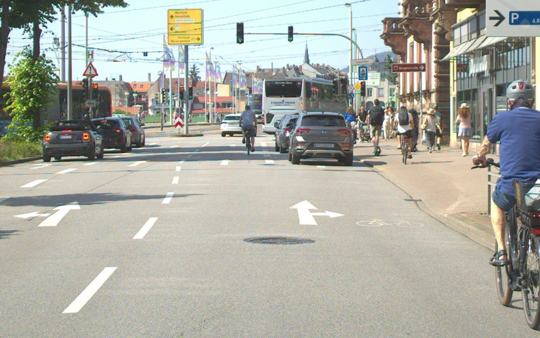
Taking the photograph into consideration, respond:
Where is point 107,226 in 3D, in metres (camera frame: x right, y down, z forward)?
(-2.13, 0.74, 17.51)

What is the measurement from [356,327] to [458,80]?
48.9 meters

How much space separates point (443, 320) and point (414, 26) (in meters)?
59.9

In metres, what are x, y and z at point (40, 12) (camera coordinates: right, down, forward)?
(-7.76, -5.24, 44.98)

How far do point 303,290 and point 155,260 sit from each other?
2.60 m

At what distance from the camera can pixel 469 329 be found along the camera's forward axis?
9449 millimetres

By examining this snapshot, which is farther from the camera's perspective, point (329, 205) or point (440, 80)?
point (440, 80)

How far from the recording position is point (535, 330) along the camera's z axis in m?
9.54

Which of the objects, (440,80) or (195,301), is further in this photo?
(440,80)

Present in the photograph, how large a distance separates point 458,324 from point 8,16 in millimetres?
36951

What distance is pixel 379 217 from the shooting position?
19.2 meters

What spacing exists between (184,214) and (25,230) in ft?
9.15

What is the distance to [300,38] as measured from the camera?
7250 cm

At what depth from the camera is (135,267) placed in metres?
12.6

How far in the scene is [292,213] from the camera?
1965 centimetres

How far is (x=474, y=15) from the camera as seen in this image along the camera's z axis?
49891mm

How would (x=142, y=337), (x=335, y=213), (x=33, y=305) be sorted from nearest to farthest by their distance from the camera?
(x=142, y=337)
(x=33, y=305)
(x=335, y=213)

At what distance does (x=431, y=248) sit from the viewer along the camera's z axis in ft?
49.7

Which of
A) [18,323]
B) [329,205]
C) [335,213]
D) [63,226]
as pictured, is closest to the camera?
[18,323]

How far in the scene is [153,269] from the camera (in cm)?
1261

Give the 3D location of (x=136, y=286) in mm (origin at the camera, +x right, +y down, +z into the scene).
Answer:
(-1133, 994, 11352)

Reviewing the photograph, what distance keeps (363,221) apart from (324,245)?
3.60m

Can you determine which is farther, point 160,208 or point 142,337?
point 160,208
